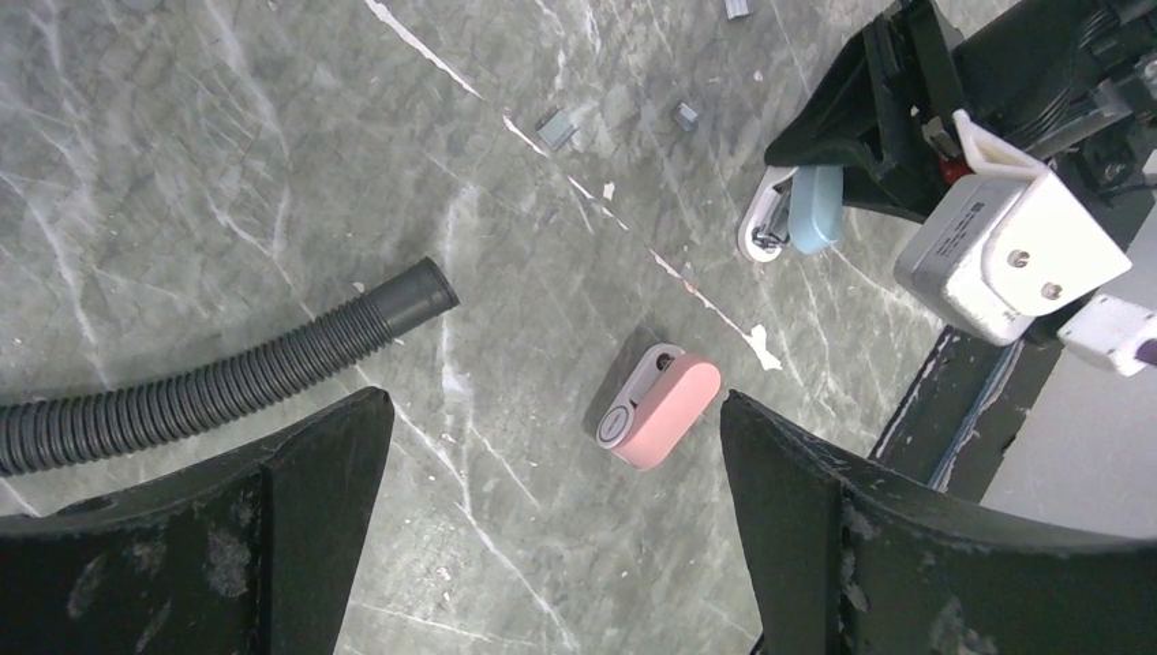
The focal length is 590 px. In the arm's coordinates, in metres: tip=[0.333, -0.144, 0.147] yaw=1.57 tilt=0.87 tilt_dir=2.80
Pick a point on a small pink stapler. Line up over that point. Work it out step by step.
Small pink stapler: at (669, 392)
Spot straight below the gripper: (456, 343)
Error right in the picture ≈ 0.095 m
Error up in the picture ≈ -0.022 m
Picture right, in the arm's axes = (cos(yaw), sin(yaw)) = (cos(1.57), sin(1.57)) = (0.001, 1.000)
Picture up, in the arm's axes = (-sin(yaw), cos(yaw)) = (-1.000, 0.001)
Move = error right · picture right + error up · picture up = 0.095 · (0.001, 1.000) + (-0.022) · (-1.000, 0.001) = (0.022, 0.095) m
Target = tip + move = (0.333, -0.144) + (0.022, 0.095) = (0.355, -0.049) m
Length of the move = √(0.022² + 0.095²) = 0.098 m
Lined up before the move (within 0.02 m)? 0.098 ≥ 0.02, so no
